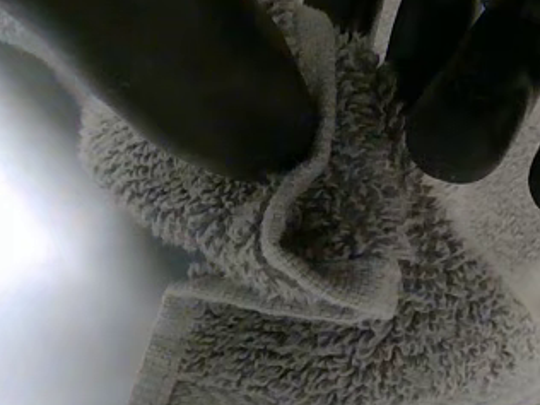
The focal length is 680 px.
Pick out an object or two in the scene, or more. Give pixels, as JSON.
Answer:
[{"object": "towel", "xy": [340, 392]}]

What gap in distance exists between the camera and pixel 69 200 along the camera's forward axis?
209 millimetres

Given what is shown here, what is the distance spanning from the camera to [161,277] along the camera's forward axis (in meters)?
0.21

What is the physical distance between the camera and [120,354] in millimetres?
190

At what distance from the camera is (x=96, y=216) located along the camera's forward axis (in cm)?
20.9

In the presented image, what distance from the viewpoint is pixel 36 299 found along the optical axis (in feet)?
0.62

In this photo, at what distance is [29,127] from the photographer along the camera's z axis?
21.8 cm

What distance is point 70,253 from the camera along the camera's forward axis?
20.0cm

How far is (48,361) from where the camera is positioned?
0.18 m
